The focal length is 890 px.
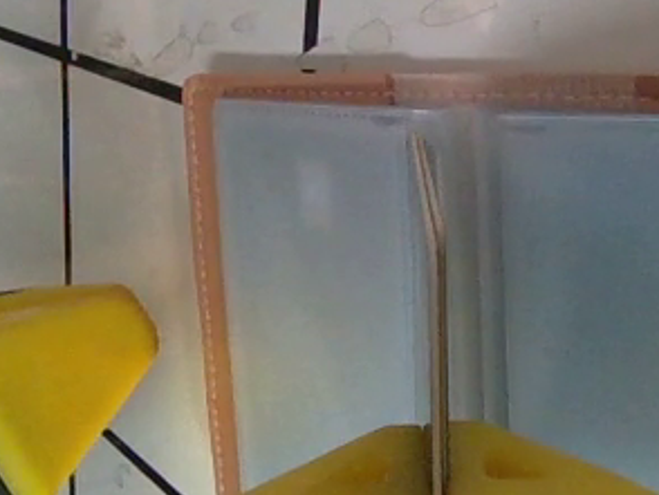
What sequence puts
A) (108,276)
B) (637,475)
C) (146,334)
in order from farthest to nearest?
(108,276) > (146,334) > (637,475)

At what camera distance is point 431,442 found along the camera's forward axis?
87mm

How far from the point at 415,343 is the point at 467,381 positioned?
0.034 ft

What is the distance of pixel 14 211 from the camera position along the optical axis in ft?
0.91

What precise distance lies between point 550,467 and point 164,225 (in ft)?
0.47

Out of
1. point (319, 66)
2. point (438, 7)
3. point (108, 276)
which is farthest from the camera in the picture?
point (108, 276)

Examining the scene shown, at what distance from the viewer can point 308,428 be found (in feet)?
0.54

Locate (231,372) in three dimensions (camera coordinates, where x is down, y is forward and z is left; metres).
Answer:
(0.025, 0.185, 0.019)

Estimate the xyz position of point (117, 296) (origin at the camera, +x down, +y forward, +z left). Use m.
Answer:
(0.009, 0.181, 0.041)

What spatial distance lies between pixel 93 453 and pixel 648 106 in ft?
0.67

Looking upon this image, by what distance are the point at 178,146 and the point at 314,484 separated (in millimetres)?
130

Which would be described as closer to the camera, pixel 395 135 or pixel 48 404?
pixel 395 135

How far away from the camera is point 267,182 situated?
16.0cm

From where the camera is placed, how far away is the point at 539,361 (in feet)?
0.39

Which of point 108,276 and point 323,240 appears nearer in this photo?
point 323,240

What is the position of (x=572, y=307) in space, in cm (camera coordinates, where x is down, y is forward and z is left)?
(0.8, 11.4, -3.2)

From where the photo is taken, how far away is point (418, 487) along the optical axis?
0.257ft

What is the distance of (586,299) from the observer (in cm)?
11.2

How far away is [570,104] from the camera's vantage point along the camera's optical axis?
0.12m

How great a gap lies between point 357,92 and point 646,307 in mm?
64

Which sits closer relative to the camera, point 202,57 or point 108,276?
point 202,57

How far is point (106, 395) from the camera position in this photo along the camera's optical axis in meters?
0.17
